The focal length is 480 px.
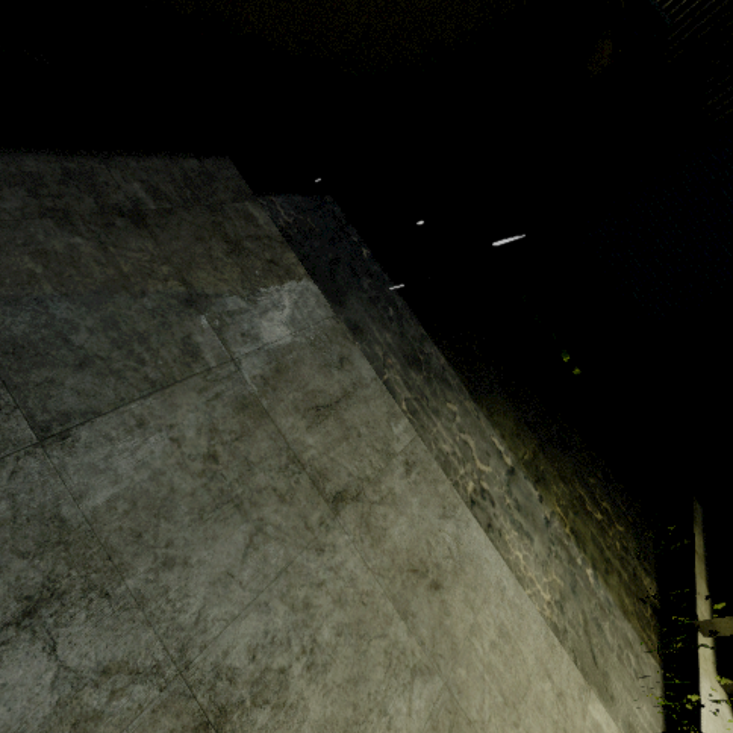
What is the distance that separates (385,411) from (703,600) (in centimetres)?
632

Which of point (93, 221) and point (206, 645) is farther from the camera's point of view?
point (93, 221)

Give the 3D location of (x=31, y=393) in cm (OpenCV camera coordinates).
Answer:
(-165, 13, 233)

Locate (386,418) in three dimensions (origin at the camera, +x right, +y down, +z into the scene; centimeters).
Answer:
(16, 42, 405)

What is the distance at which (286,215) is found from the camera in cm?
547

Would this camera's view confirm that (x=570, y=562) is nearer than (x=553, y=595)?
No

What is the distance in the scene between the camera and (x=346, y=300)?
546cm

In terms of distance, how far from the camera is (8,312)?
2428 mm

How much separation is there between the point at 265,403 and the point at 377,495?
107 centimetres

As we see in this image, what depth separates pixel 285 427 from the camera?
3.29 m

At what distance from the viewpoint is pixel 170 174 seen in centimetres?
368

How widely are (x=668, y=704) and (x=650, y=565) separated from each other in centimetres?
269

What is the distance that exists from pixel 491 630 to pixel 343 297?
3.46 meters

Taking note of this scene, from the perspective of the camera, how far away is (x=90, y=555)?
2202mm

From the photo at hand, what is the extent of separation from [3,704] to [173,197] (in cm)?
311

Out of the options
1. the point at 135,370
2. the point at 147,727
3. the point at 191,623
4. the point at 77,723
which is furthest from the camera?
the point at 135,370

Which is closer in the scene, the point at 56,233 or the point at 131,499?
the point at 131,499

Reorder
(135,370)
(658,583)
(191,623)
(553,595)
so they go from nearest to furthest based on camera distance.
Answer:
(191,623)
(135,370)
(553,595)
(658,583)

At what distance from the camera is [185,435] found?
2.78 meters

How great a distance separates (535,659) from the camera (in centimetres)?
388

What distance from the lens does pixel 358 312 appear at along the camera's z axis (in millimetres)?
5517

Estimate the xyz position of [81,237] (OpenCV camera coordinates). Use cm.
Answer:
(-177, -80, 291)

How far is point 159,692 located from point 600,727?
361 cm
